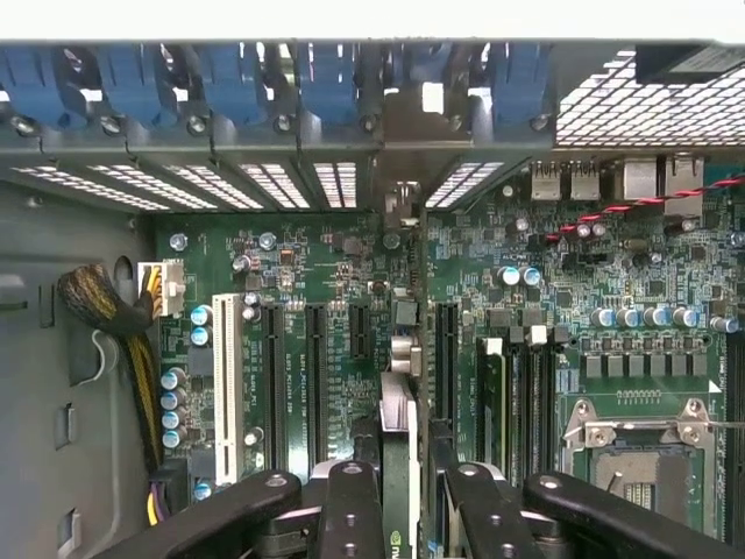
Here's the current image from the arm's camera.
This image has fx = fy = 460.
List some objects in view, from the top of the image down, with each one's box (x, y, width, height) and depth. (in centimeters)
- blue plastic bracket: [197, 42, 71, 84]; 9.5 cm
- blue plastic bracket: [488, 43, 63, 84]; 9.4 cm
- blue plastic bracket: [298, 43, 61, 83]; 9.1 cm
- blue plastic bracket: [97, 44, 81, 85]; 9.3 cm
- blue plastic bracket: [0, 45, 87, 85]; 9.3 cm
- black yellow cable bundle: [58, 264, 105, 209]; 14.8 cm
- silver cylindrical capacitor: [497, 267, 23, 19]; 21.1 cm
- silver cylindrical capacitor: [518, 267, 23, 19]; 21.3 cm
- white expansion slot: [212, 293, 32, 193]; 20.3 cm
- black expansion slot: [434, 303, 25, 137]; 21.0 cm
- black expansion slot: [305, 304, 23, 168]; 21.6 cm
- black expansion slot: [262, 305, 27, 164]; 21.1 cm
- silver cylindrical capacitor: [673, 306, 24, 22]; 21.3 cm
- silver cylindrical capacitor: [643, 307, 26, 20]; 21.2 cm
- silver cylindrical capacitor: [590, 309, 25, 18]; 21.3 cm
- silver cylindrical capacitor: [616, 309, 24, 19]; 21.2 cm
- silver cylindrical capacitor: [710, 317, 29, 16]; 21.8 cm
- silver cylindrical capacitor: [161, 367, 25, 23]; 20.9 cm
- silver cylindrical capacitor: [161, 388, 25, 23]; 20.9 cm
- silver cylindrical capacitor: [162, 426, 25, 24]; 20.9 cm

